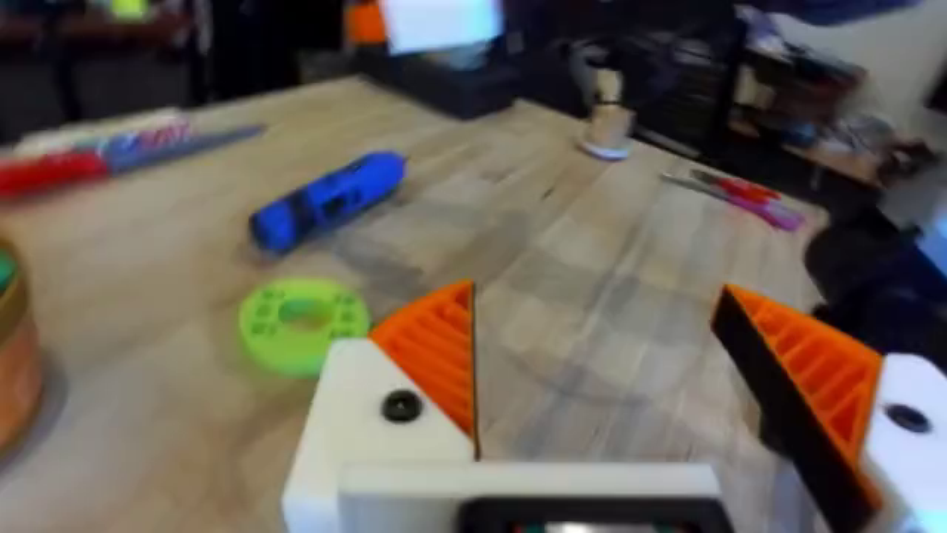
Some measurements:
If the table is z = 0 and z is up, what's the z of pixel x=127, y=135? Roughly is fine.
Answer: 1in.
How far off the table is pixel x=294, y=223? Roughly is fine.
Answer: 1in.
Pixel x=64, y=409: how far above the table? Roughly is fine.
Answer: 0in.
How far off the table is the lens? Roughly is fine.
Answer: 11in.
